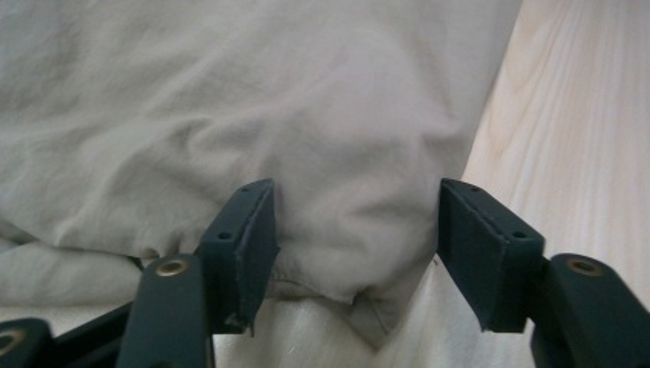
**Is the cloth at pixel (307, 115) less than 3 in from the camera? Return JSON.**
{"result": false}

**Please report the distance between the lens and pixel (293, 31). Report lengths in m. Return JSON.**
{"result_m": 0.146}

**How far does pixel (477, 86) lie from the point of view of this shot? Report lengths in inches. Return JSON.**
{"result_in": 6.0}

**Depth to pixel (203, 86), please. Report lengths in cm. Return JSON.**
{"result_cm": 12.7}

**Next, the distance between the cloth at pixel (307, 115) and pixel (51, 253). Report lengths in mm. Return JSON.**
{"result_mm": 88}

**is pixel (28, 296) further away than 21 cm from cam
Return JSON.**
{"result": false}

